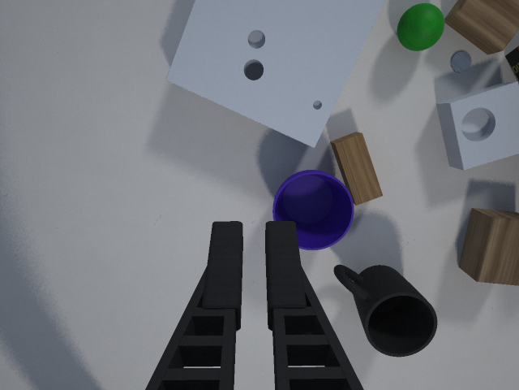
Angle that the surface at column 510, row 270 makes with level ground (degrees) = 0
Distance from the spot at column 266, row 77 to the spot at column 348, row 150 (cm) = 11
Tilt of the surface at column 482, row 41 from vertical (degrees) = 1
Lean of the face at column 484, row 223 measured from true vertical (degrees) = 0
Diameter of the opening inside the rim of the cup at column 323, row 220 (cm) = 8
